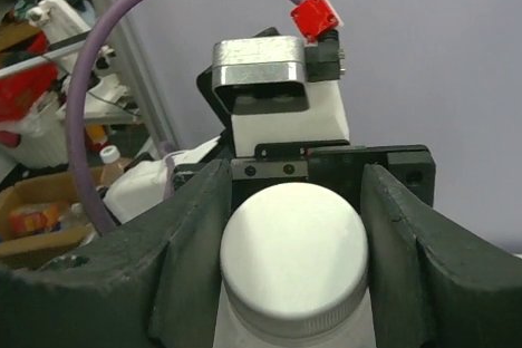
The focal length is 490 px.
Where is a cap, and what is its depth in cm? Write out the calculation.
Location: (293, 243)
Opposite edges: (293, 183), (293, 338)
Apparent span = 338 - 183 = 155 px
True span: about 4.0 cm
Depth = focal length * true span / apparent span = 490 * 4.0 / 155 = 12.6 cm
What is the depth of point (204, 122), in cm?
74.3
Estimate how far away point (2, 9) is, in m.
2.569
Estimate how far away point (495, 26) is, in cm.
58.3
